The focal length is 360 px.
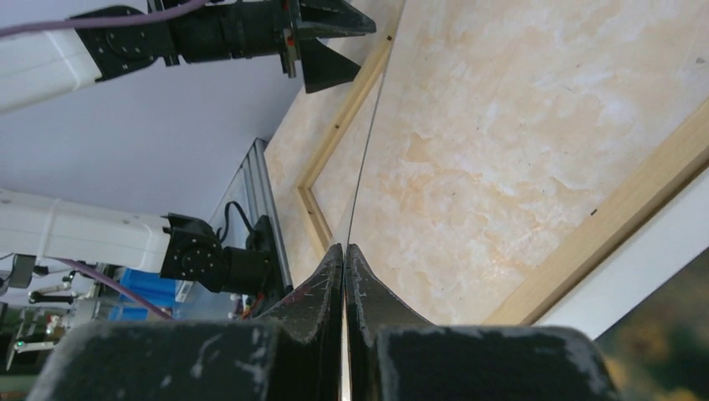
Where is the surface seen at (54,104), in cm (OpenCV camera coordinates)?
(-48.0, -15.7, 57.0)

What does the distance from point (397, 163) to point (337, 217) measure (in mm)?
105

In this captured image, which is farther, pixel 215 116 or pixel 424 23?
pixel 215 116

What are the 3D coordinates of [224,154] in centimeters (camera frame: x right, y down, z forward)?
(-26.2, -9.7, 72.5)

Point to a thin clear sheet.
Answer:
[364, 150]

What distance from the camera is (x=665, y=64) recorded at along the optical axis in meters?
0.20

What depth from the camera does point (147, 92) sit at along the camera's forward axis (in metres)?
0.60

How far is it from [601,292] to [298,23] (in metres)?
0.32

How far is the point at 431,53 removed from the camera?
0.37m

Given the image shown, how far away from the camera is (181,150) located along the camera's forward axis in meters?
0.69

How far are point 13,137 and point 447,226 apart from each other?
70.8 centimetres

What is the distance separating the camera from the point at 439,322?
0.28m

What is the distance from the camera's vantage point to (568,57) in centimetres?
24.9

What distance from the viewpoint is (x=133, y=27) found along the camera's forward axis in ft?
1.11

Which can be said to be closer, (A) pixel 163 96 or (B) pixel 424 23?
(B) pixel 424 23

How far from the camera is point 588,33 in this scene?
9.53 inches

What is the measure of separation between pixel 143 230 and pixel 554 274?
40.7 centimetres
